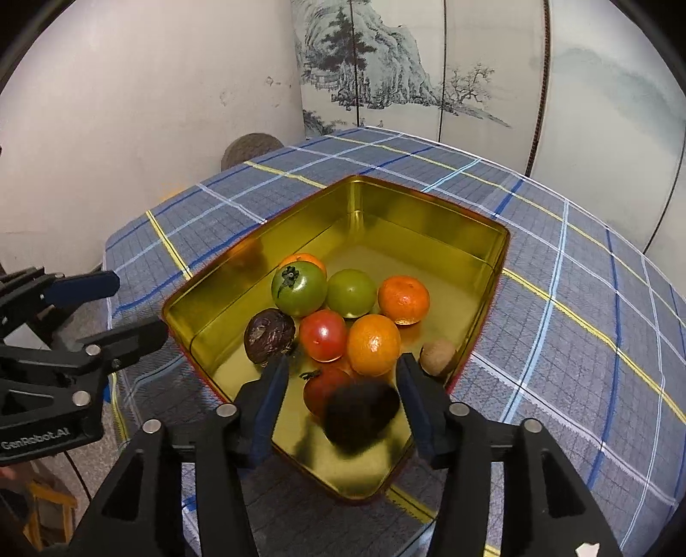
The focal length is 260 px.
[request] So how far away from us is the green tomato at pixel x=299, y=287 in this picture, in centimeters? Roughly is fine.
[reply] ~16 cm.
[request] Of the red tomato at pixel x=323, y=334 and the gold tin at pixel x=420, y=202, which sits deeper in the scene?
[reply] The gold tin.
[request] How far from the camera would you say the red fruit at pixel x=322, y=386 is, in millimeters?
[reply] ~138 mm.
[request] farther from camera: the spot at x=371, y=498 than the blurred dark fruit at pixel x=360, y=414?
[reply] No.
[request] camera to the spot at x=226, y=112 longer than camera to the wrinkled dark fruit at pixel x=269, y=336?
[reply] Yes.
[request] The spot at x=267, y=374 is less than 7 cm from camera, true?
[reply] No.
